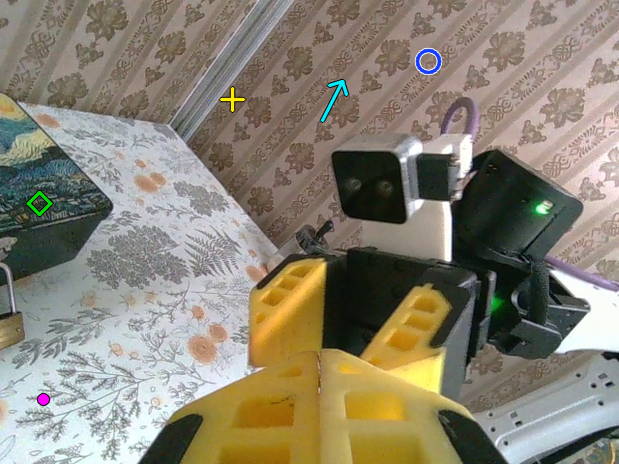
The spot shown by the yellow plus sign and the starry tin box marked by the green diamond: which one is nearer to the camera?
The starry tin box marked by the green diamond.
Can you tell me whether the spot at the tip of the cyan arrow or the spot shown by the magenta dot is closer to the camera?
The spot shown by the magenta dot.
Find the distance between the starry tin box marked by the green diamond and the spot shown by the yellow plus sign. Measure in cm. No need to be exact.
58 cm.
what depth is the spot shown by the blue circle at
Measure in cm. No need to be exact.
70 cm.
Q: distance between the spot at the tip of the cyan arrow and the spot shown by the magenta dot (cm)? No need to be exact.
69 cm.
